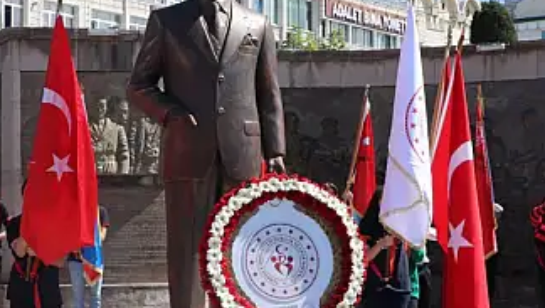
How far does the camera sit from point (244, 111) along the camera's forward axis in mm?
9408

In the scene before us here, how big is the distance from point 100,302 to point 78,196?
18.3 ft

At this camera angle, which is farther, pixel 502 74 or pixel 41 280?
pixel 502 74

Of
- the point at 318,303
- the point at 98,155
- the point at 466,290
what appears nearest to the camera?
the point at 318,303

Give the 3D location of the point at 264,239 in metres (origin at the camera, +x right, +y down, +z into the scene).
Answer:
(-0.05, 0.55, 8.67)

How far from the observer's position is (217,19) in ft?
31.3

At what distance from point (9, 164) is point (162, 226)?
2142 millimetres

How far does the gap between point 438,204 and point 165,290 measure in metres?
6.82

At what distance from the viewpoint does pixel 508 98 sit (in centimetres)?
1809

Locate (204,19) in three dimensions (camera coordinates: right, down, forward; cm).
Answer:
(-49, -96, 955)

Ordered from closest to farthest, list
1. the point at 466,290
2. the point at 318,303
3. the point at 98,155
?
the point at 318,303 → the point at 466,290 → the point at 98,155

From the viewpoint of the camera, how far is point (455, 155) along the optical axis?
1086 centimetres

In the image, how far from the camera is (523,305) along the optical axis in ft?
58.8

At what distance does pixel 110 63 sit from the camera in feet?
57.2

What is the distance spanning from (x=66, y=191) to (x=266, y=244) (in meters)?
2.71

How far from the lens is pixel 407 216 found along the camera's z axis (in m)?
9.70

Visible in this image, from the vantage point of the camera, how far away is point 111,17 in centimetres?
5437

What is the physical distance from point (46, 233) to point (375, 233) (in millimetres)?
2631

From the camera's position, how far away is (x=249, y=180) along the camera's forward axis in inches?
349

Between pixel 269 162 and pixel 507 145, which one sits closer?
pixel 269 162

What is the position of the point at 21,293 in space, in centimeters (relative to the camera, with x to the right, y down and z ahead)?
(-189, 105, 1010)

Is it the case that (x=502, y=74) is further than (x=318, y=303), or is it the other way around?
(x=502, y=74)

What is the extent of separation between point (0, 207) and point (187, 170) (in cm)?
665
